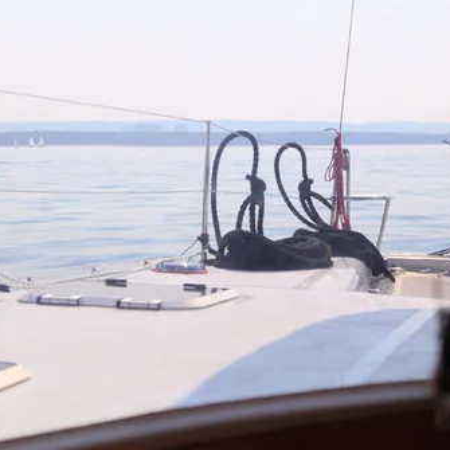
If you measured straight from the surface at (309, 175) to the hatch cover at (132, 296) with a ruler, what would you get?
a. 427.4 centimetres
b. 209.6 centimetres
b

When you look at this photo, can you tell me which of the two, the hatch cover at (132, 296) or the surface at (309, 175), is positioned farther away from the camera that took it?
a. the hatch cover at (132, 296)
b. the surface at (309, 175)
b

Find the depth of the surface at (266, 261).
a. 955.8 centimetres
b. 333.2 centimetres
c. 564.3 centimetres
c

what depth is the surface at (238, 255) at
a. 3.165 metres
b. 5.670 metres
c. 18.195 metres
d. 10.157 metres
b

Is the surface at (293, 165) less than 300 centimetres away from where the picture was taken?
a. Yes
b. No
b

